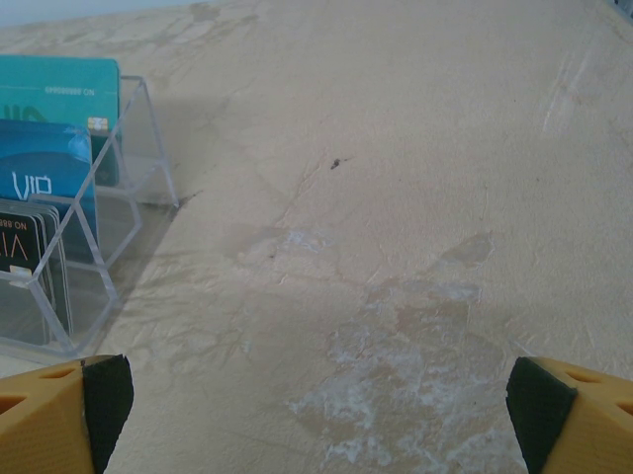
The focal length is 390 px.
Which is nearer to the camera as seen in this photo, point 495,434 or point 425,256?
point 495,434

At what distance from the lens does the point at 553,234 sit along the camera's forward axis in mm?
179

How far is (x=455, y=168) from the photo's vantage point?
0.211 meters

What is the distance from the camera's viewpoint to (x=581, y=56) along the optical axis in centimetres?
26.2

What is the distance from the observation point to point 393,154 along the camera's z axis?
8.76 inches

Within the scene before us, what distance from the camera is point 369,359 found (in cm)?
15.3

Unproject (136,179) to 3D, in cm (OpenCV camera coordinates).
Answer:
(-10.6, -3.3, 23.2)

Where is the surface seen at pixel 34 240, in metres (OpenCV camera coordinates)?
(-0.109, 0.002, 0.150)

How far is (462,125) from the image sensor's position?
0.232m

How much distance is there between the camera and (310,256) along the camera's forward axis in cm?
18.6

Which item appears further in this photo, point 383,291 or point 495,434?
point 383,291

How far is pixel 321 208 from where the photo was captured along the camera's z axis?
203 mm

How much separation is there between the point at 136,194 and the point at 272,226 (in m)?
0.088

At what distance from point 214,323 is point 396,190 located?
113 millimetres

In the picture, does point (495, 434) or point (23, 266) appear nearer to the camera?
point (495, 434)

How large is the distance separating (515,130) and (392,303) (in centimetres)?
13.6

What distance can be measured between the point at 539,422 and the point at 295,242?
129 mm

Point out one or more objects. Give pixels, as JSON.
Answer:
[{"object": "clear tiered plastic card holder", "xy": [138, 148]}]
